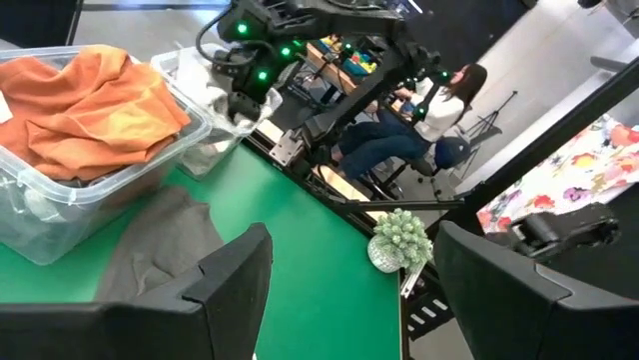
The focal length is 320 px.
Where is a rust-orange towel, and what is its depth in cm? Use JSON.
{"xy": [91, 95], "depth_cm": 38.3}
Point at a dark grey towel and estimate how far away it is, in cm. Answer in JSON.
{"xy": [161, 251], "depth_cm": 46.3}
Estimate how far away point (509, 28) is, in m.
3.813
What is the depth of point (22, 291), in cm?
35.4
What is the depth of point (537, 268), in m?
0.072
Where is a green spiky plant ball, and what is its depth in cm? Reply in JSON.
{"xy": [399, 240], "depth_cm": 82.7}
